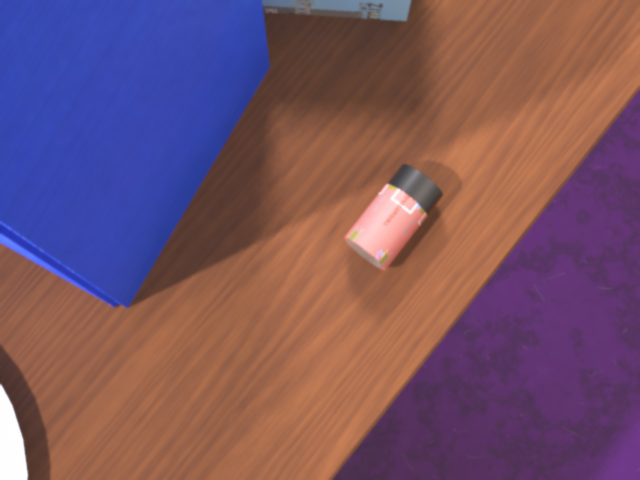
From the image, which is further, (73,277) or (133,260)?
(133,260)

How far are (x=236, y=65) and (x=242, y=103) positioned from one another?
0.076 meters

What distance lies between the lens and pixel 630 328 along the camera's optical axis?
1.729 m

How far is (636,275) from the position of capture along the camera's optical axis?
1.741 metres

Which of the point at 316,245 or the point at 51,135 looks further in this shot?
the point at 316,245

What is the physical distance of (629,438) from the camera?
170.5 centimetres

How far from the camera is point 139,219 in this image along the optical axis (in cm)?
68.6

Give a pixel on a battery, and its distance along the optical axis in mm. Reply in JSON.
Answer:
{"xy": [394, 216], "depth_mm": 762}

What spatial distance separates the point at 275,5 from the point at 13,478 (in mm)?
343

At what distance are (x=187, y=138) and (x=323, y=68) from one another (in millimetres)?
152

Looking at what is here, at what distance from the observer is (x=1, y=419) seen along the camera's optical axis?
29.75 inches

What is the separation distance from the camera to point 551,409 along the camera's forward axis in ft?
5.612

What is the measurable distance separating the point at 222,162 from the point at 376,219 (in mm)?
113

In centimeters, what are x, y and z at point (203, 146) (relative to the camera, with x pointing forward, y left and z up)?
(74.5, 7.1, 5.7)

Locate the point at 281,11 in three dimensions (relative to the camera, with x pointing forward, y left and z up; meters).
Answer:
(0.813, 0.026, 0.152)

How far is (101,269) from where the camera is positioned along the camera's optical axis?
0.663 metres

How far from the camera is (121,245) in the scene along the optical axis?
678 mm
